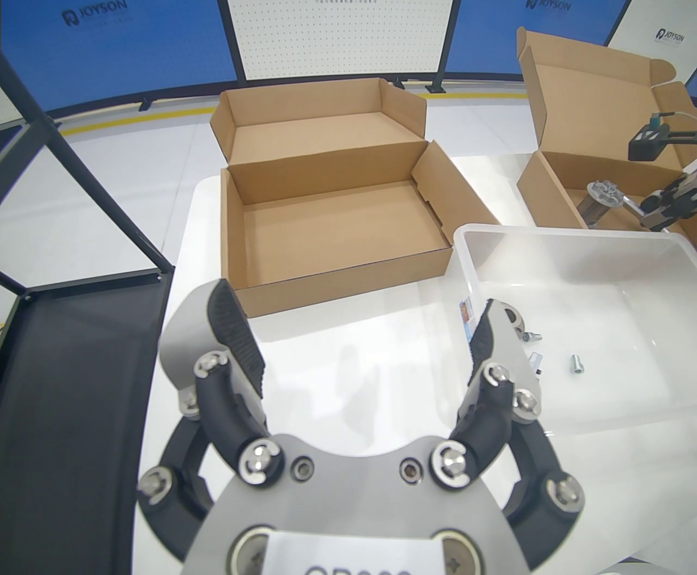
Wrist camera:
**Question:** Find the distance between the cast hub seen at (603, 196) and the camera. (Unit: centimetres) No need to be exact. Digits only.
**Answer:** 36

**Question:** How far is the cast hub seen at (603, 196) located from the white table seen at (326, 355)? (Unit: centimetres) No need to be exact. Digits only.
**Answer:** 46

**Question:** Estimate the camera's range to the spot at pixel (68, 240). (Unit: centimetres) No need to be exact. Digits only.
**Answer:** 119

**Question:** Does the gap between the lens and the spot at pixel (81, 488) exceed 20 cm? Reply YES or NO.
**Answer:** YES

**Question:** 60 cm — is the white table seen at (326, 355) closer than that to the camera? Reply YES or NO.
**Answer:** YES

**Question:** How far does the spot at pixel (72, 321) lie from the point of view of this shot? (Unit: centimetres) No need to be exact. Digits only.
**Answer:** 42

